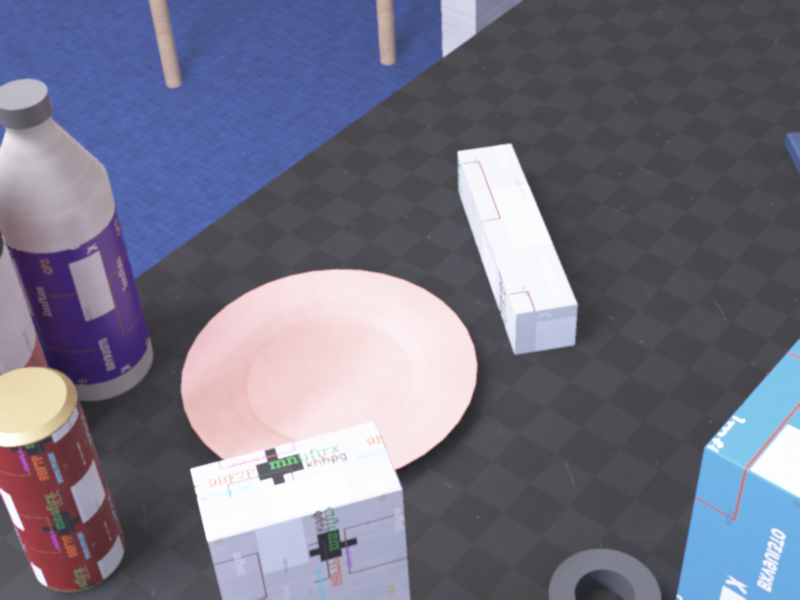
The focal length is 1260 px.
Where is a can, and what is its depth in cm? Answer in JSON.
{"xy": [55, 482], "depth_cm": 63.9}
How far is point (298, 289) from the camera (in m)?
0.86
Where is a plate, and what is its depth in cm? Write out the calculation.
Location: (329, 365)
Endpoints: (186, 359), (475, 374)
Apparent size = sqrt((475 - 186)^2 + (374 - 359)^2) = 289 px
True size: about 18.7 cm
Distance = focal length * true size / apparent size = 1260 * 18.7 / 289 = 81.5 cm
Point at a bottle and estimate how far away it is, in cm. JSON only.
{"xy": [68, 249], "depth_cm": 72.7}
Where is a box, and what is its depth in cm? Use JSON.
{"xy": [516, 250], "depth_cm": 84.1}
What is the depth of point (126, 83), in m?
2.22
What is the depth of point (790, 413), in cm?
55.2
